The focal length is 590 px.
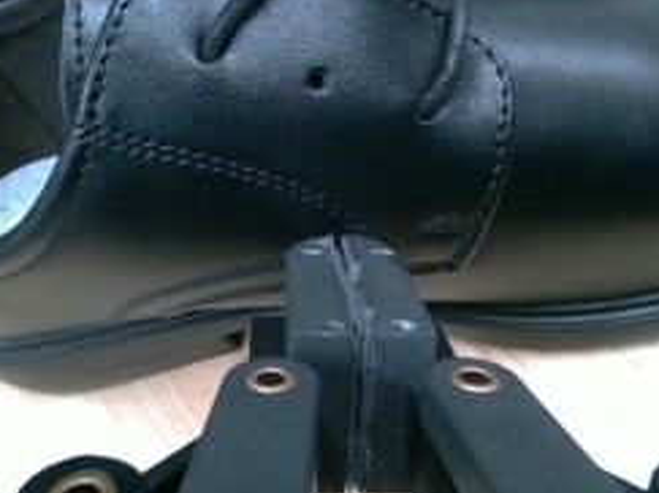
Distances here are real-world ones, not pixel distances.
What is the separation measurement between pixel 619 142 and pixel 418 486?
8.4 cm

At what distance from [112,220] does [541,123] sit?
8.4cm

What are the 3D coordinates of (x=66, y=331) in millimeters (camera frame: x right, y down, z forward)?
(-71, 23, 153)

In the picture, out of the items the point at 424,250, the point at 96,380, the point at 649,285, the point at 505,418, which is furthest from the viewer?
the point at 96,380

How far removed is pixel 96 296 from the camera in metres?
0.137

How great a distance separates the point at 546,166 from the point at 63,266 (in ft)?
0.347

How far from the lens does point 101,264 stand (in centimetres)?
12.7

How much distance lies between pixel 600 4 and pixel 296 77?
64 mm

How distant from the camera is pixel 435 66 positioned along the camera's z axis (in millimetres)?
99

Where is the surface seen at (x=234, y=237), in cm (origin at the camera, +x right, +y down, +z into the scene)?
(-1.8, -0.2, 11.1)

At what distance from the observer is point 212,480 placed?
0.053 m

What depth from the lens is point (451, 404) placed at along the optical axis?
0.066m

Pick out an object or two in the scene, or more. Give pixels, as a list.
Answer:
- laces (253, 4)

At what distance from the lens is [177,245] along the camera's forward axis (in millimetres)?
127

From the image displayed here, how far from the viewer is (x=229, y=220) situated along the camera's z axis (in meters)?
0.108

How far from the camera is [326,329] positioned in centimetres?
7.7

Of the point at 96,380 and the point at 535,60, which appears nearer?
the point at 535,60

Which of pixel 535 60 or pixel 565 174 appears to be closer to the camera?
pixel 535 60
